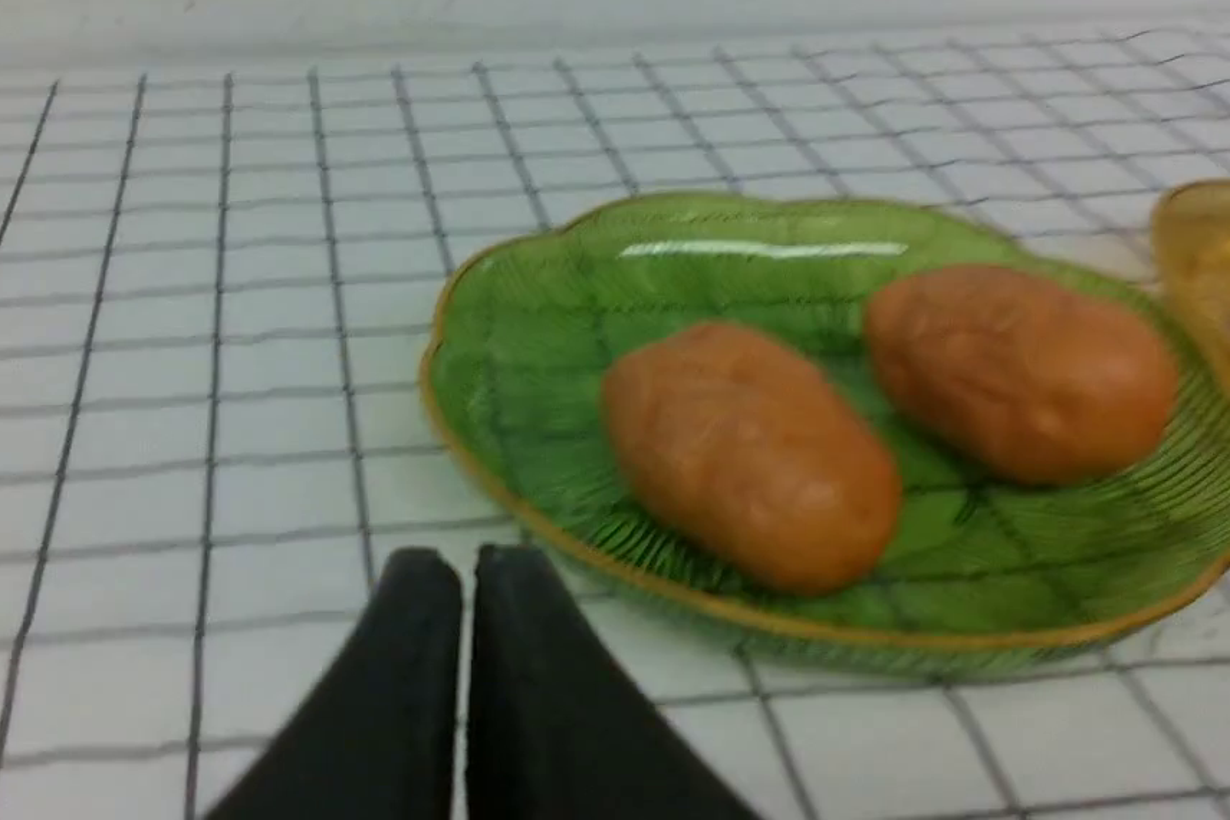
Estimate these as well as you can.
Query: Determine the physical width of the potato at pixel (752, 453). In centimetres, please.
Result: 6.2 cm
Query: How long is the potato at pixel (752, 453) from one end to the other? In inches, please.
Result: 3.4 in, roughly.
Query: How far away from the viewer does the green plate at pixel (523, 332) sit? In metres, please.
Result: 0.462 m from the camera.
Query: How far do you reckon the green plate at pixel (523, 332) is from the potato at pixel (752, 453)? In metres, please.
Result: Roughly 0.138 m.
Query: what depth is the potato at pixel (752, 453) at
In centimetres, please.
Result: Approximately 33.8 cm.
